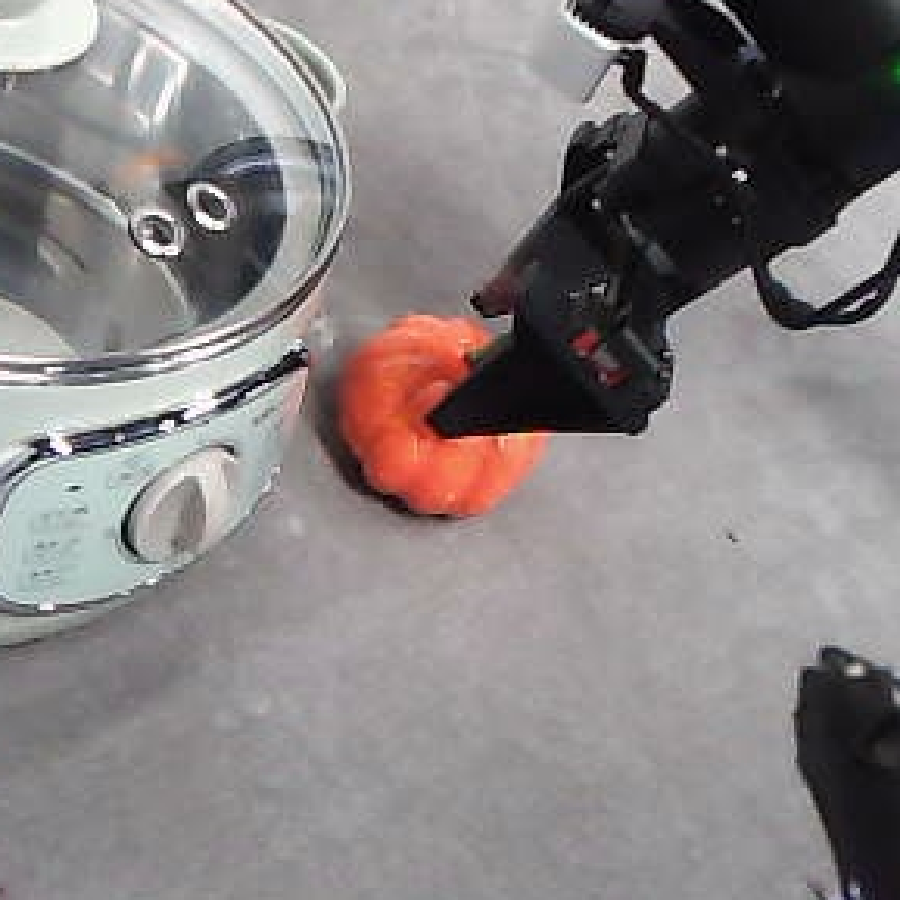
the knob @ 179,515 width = 4 centimeters
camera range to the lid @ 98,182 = 51 centimeters
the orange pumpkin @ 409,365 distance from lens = 54 centimeters
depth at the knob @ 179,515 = 41 centimeters
